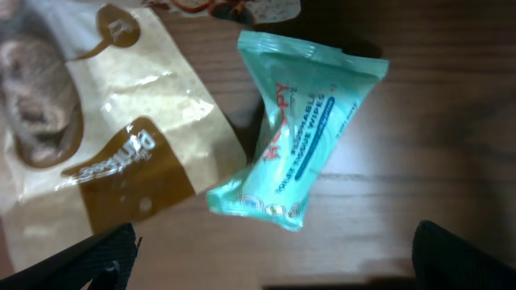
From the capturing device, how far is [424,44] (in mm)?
154

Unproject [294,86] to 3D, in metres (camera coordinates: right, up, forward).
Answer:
(0.016, 0.028, 0.125)

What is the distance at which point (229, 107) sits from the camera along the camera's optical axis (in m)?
0.18

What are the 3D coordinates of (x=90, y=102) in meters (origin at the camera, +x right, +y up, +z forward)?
(-0.106, 0.027, 0.163)

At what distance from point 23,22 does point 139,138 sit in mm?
86

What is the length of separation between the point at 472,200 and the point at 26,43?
318 millimetres

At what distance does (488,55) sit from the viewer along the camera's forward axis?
155 mm

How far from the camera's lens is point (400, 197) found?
0.679 feet

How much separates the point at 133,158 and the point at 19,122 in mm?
65

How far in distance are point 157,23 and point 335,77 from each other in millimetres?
108

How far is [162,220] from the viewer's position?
233mm

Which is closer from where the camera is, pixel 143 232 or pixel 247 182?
pixel 247 182

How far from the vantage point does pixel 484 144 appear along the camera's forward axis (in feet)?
0.59

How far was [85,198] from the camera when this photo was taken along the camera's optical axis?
0.574ft

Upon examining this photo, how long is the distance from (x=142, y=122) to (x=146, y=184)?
43 mm

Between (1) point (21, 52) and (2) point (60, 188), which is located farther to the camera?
(2) point (60, 188)

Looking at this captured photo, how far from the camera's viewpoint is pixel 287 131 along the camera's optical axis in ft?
0.42

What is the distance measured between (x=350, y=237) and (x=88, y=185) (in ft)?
0.69

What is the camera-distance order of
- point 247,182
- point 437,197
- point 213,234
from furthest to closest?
point 213,234 → point 437,197 → point 247,182

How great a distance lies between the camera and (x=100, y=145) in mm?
169

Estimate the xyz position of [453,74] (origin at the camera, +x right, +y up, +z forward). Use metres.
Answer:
(0.120, 0.044, 0.161)

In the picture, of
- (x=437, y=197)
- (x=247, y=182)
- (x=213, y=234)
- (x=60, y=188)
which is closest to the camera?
(x=247, y=182)

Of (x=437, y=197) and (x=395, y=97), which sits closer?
(x=395, y=97)
